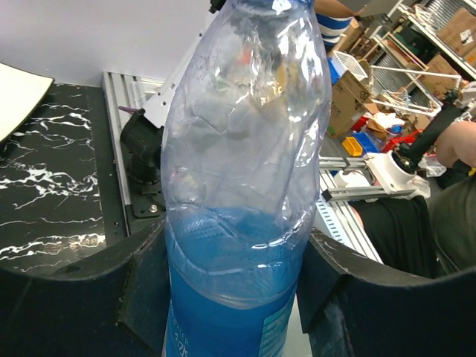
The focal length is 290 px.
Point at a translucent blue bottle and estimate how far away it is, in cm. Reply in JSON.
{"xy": [248, 118], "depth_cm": 8.5}
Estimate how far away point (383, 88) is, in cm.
362.8
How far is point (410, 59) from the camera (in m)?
3.301
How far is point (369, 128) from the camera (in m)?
2.850
